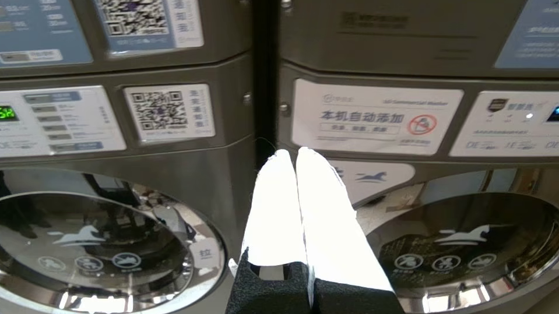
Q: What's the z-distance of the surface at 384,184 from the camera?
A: 55.8 centimetres
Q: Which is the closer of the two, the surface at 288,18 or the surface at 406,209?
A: the surface at 288,18
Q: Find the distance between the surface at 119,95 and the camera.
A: 44.5 centimetres
